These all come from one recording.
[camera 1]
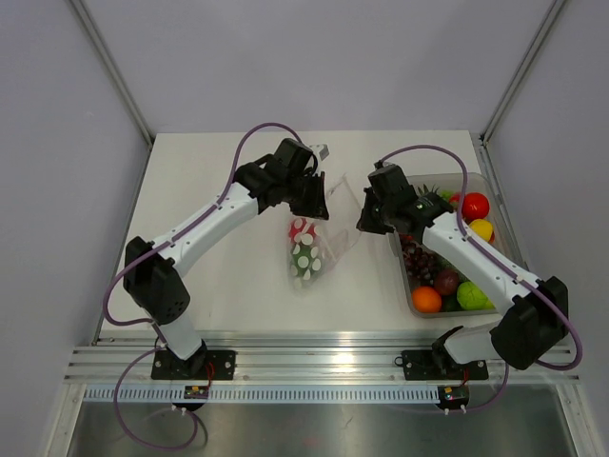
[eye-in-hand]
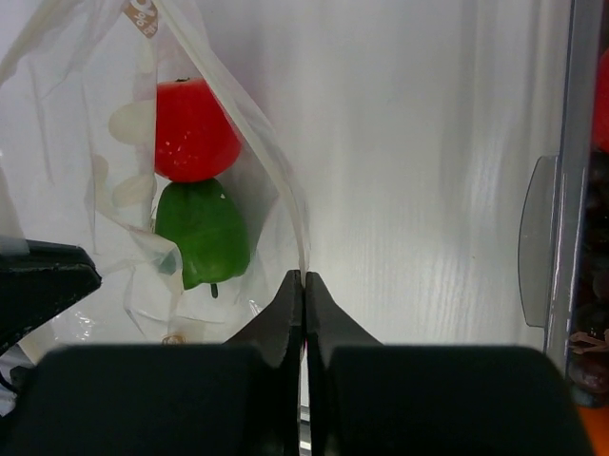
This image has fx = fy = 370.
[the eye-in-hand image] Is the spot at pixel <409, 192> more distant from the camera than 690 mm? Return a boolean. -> False
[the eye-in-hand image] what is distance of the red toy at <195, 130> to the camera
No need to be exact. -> 263 mm
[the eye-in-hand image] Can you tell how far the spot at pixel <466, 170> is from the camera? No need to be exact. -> 273 mm
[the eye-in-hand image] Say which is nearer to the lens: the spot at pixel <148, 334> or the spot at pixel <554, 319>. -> The spot at pixel <554, 319>
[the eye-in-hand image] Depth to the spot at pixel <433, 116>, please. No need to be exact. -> 272 mm
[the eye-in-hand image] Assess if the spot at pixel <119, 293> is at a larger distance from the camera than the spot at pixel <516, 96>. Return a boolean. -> True
